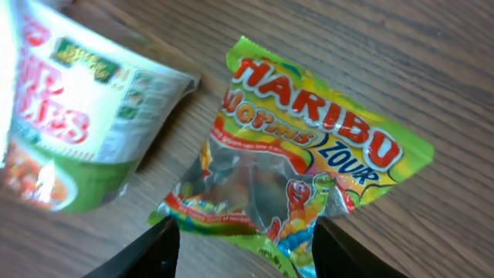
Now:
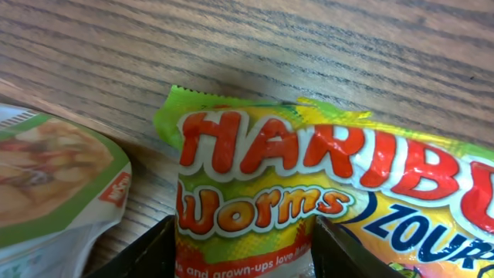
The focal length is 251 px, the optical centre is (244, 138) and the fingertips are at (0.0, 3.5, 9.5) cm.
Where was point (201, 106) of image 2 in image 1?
[254, 54]
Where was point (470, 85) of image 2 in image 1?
[405, 67]
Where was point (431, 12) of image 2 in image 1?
[390, 18]
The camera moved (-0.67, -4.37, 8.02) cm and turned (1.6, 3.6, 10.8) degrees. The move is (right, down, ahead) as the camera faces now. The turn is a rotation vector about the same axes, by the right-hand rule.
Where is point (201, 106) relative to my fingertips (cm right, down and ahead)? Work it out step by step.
Match in image 1: (254, 54)
Lens distortion: small
Without the rotation = (254, 54) rotated by (-1.6, -3.6, -10.8) degrees = (223, 63)
Disparity in y = 63 - 106 = -43 px
Pixels from centre = 63 - 138 = -75 px
Depth = (focal length * move down - pixels from centre * move ahead) / disparity = (251 * (-4.37) - (-75) * 8.02) / (-43) = (-1096.87 - (-601.5)) / (-43) = -495.37 / (-43) = 11.5 cm
Right of the camera = (x - centre x) * depth / focal length = (201 - 244) * 11.5 / 251 = -2.0 cm
Down from the camera = (y - centre y) * depth / focal length = (106 - 138) * 11.5 / 251 = -1.5 cm
Offset = (right, down, depth) - fingertips = (-2.0, -1.5, 11.5) - (0.0, 3.5, 9.5) = (-2.0, -5.0, 2.0) cm
Would the fingertips close on that exact spot? no
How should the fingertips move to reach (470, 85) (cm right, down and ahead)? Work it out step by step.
Match in image 1: (405, 67)
Lens distortion: small
Without the rotation = (405, 67) rotated by (-1.6, -3.6, -10.8) degrees = (368, 51)
Disparity in x = 368 - 470 = -102 px
Pixels from centre = 368 - 244 = 124 px
Depth = (focal length * move right - pixels from centre * move ahead) / disparity = (251 * (-0.67) - 124 * 8.02) / (-102) = (-168.17 - 994.48) / (-102) = -1162.65 / (-102) = 11.4 cm
Right of the camera = (x - centre x) * depth / focal length = (470 - 244) * 11.4 / 251 = 10.3 cm
Down from the camera = (y - centre y) * depth / focal length = (85 - 138) * 11.4 / 251 = -2.4 cm
Offset = (right, down, depth) - fingertips = (10.3, -2.4, 11.4) - (0.0, 3.5, 9.5) = (10.3, -5.9, 1.9) cm
Would the fingertips close on that exact spot? no
